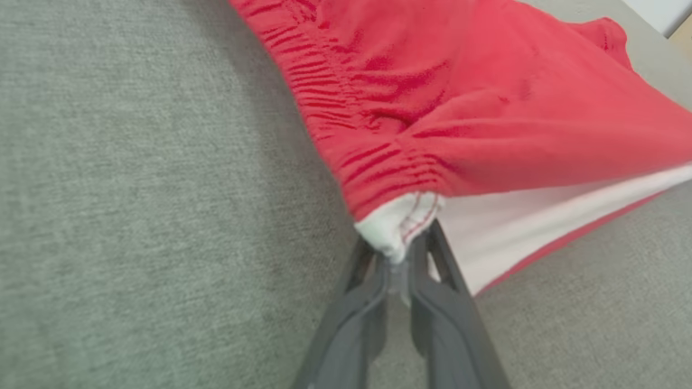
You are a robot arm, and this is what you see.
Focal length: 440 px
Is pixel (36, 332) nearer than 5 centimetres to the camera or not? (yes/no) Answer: No
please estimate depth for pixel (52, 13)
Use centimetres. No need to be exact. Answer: Pixel (52, 13) lies at roughly 16 centimetres from the camera.
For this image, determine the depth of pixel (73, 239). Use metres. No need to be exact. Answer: Along the camera's viewing axis, pixel (73, 239) is 0.12 metres out.
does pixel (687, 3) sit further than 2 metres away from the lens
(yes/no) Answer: No
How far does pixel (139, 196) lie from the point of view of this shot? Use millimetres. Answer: From the viewpoint of this photo, pixel (139, 196) is 129 millimetres away.
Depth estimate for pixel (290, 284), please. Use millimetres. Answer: In this image, the depth of pixel (290, 284) is roughly 129 millimetres.
